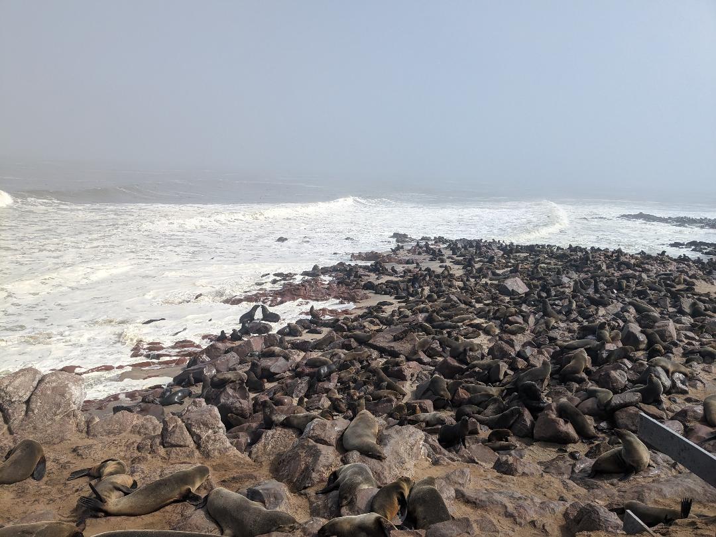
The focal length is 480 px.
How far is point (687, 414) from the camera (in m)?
5.762
